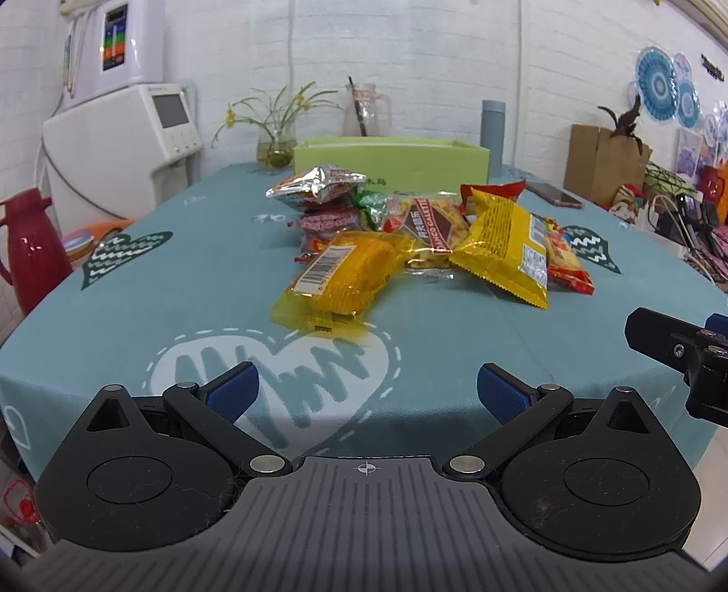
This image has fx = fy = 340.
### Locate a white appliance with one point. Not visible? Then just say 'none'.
123,146

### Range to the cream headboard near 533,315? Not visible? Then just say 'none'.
none

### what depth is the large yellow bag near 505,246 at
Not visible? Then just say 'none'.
26.6 cm from the camera.

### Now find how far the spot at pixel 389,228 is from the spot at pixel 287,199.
roughly 11.0 cm

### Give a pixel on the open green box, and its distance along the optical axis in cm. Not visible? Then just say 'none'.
391,160, 43.9 cm

